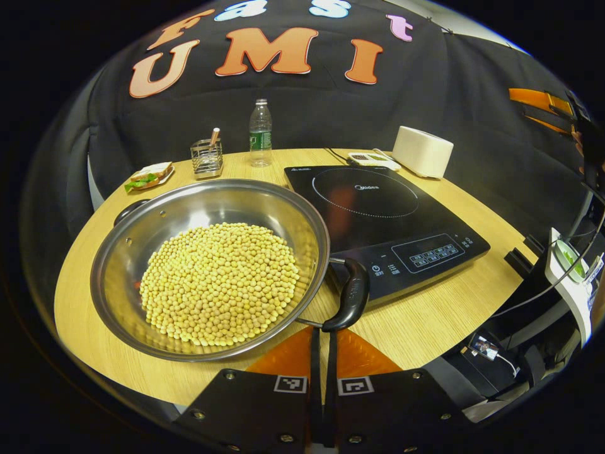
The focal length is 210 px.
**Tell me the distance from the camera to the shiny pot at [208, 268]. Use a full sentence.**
The z-distance from the camera to the shiny pot at [208, 268] is 222 millimetres.

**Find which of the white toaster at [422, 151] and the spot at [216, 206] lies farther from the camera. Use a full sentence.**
Of the white toaster at [422, 151] and the spot at [216, 206], the one sitting further away is the white toaster at [422, 151].

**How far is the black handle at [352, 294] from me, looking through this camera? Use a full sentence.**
The black handle at [352, 294] sits 139 millimetres from the camera.

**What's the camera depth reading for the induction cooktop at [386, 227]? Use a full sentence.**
Relative to the camera, the induction cooktop at [386, 227] sits at a depth of 253 millimetres.

